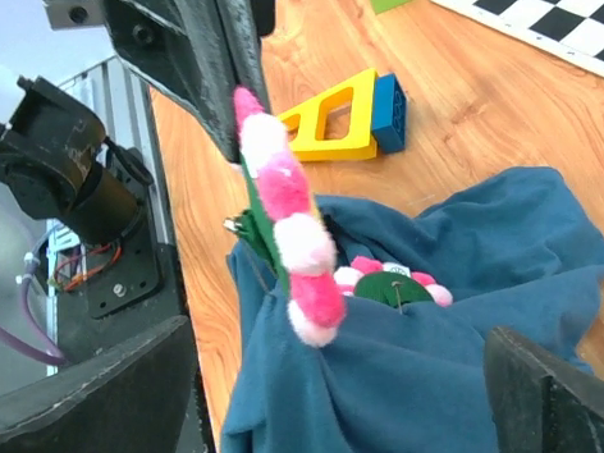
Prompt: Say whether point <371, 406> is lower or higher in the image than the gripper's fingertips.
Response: Point <371, 406> is lower in the image.

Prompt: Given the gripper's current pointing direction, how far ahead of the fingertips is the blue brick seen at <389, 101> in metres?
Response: The fingertips would draw level with the blue brick seen at <389, 101> after a forward move of 0.323 m.

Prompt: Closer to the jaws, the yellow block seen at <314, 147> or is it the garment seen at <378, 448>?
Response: The fingertips lie closer to one of the yellow block seen at <314, 147> and the garment: the garment.

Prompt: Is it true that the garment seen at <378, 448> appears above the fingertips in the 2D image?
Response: No.

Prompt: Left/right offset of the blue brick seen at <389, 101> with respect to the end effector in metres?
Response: The horizontal offset in the image from the tool tip to the blue brick seen at <389, 101> is 0.030 m to the right.

